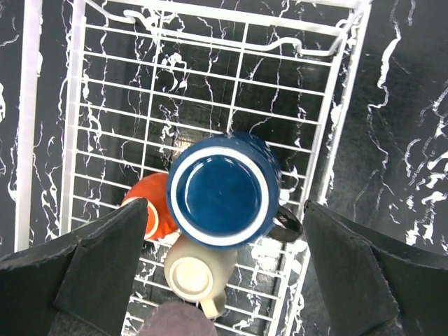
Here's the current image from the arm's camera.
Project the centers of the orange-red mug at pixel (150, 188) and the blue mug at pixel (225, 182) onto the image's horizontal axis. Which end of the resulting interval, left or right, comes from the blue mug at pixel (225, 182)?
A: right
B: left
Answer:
A
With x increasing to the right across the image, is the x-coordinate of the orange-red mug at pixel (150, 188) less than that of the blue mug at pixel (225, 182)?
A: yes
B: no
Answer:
A
